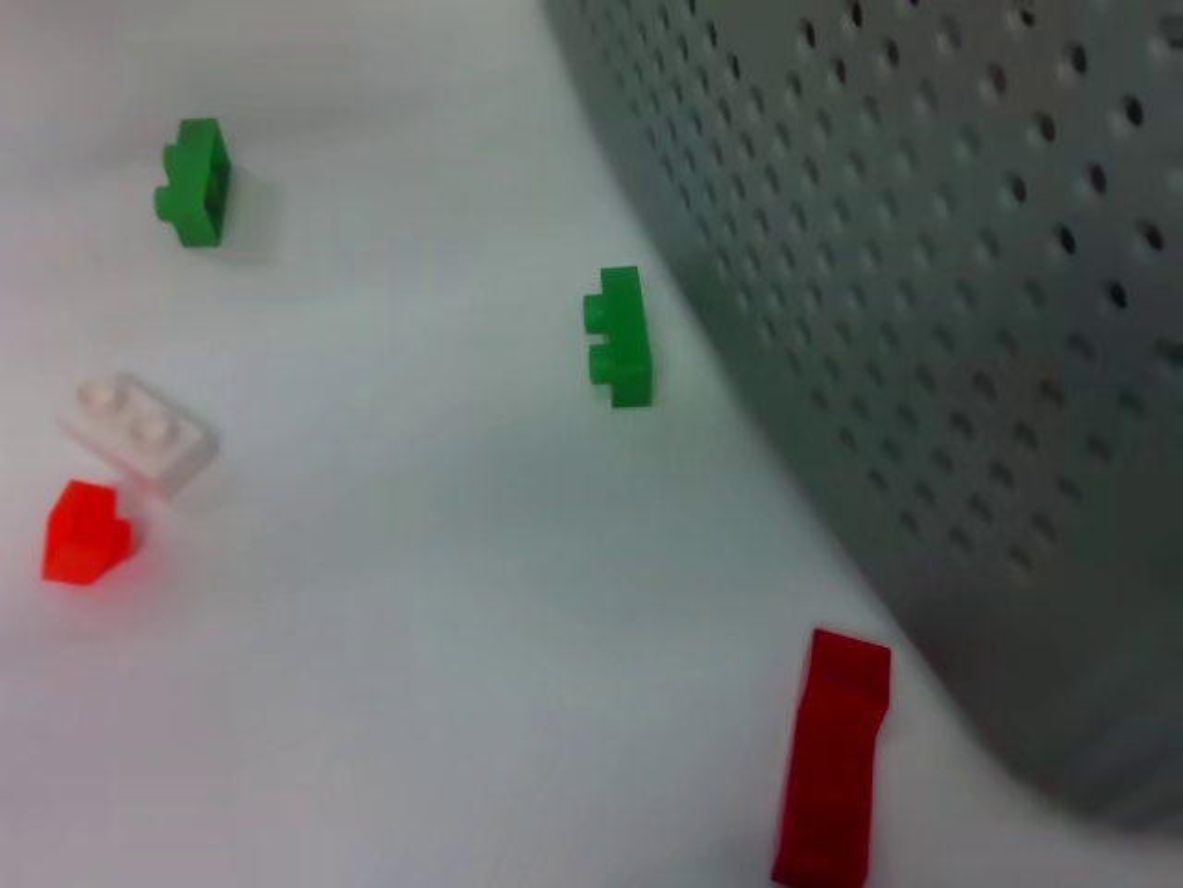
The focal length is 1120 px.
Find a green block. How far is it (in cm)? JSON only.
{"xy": [614, 313], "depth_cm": 26.1}
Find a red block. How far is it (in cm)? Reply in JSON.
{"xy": [87, 537], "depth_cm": 22.7}
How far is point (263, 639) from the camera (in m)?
0.227
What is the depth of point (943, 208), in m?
0.160
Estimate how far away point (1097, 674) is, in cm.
16.6
